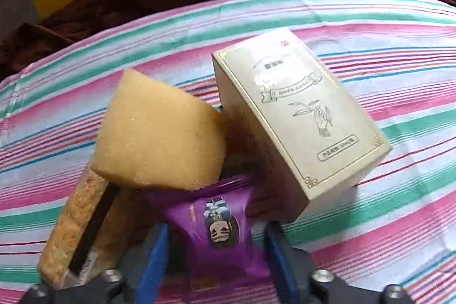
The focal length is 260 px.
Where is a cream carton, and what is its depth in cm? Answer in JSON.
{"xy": [315, 141], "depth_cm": 10.6}
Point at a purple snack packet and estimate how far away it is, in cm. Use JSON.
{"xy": [225, 259], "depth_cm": 10.8}
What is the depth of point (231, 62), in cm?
13.2
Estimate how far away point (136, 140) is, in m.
0.111
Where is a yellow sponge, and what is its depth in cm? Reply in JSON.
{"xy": [163, 137], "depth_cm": 11.6}
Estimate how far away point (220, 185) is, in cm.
12.3
